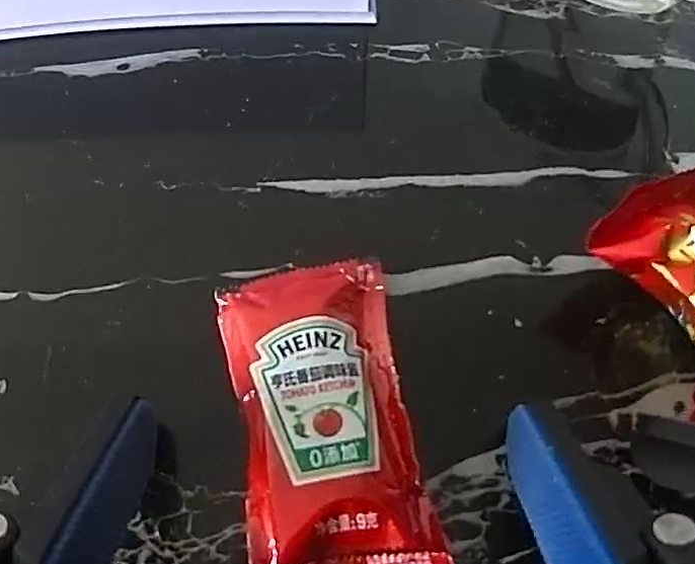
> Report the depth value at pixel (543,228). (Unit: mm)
~155 mm
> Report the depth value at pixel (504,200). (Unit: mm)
~160 mm
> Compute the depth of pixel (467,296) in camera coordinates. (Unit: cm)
~14 cm
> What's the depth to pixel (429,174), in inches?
~6 in
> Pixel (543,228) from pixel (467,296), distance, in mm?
~30 mm
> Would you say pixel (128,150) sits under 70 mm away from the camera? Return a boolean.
false
